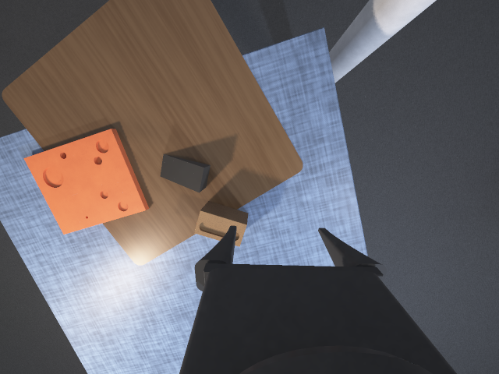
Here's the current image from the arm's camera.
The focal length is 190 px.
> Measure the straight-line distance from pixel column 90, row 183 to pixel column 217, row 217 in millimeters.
258
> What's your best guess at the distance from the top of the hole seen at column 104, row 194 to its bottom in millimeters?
4
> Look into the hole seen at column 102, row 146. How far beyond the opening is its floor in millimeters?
5
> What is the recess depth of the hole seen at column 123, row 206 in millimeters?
4
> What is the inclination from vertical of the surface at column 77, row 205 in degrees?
90
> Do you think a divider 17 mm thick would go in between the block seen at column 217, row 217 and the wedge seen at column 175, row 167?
Yes
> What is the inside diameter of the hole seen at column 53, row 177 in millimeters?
40
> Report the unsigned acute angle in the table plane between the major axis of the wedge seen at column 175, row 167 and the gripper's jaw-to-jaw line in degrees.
12
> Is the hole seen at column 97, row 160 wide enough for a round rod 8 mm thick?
Yes
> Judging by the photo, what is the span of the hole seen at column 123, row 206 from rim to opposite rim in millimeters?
20
